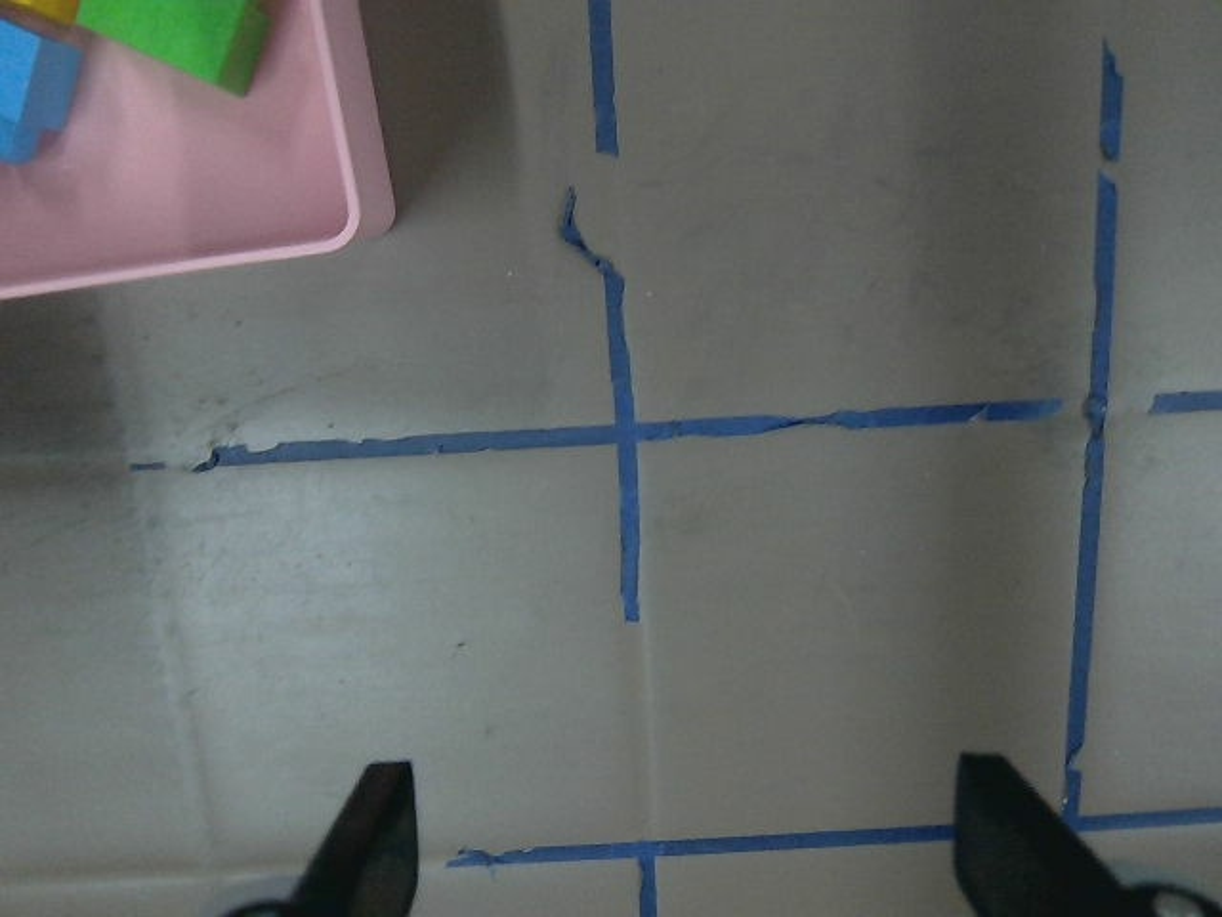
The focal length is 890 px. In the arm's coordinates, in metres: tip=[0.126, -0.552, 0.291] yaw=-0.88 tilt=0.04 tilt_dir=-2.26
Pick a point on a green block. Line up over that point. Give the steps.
Green block: at (182, 35)
Where the gripper would land: (635, 485)
Error right in the picture ~ -0.189 m
Error up in the picture ~ 0.207 m
Picture right, in the arm's axes = (cos(yaw), sin(yaw)) = (cos(-0.88), sin(-0.88)) = (0.637, -0.771)
Picture up, in the arm's axes = (-sin(yaw), cos(yaw)) = (0.771, 0.637)
Move = error right * picture right + error up * picture up = -0.189 * (0.637, -0.771) + 0.207 * (0.771, 0.637) = (0.039, 0.278) m
New position = tip + move = (0.126, -0.552) + (0.039, 0.278) = (0.165, -0.274) m
Distance to move = sqrt(0.039**2 + 0.278**2) = 0.281 m
Already lined up (within 0.02 m)? 0.281 >= 0.02, so no
